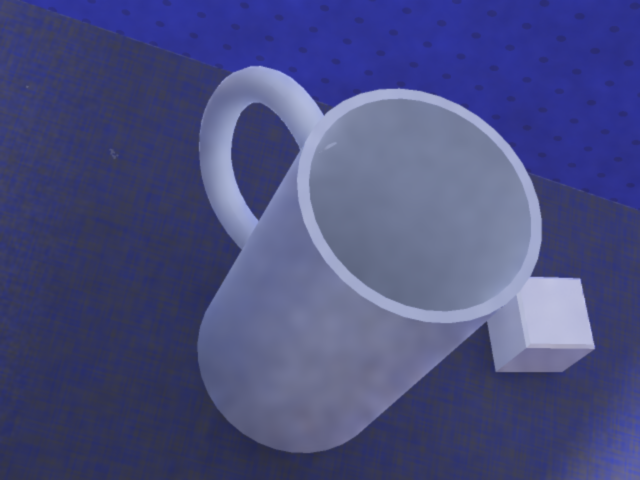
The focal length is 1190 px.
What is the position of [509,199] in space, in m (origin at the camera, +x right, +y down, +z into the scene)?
(0.050, -0.011, 0.316)

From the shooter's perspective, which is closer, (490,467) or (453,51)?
(490,467)

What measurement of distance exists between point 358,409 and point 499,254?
2.43 inches

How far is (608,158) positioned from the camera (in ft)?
3.337

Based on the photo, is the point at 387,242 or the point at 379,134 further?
the point at 387,242

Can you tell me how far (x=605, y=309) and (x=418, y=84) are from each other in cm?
55.8

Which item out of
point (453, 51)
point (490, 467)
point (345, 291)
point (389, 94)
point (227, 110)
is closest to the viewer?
point (345, 291)

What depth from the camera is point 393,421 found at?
1.289 ft

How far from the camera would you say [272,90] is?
319 mm

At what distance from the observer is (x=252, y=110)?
0.429m

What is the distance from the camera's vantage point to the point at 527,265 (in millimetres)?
298

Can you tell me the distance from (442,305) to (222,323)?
65 mm

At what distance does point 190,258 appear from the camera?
15.59 inches

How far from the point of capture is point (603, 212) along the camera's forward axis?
1.503ft

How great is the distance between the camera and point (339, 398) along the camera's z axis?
1.089 feet

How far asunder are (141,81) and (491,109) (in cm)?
60.5

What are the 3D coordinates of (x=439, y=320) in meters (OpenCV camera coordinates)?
(0.028, 0.019, 0.284)
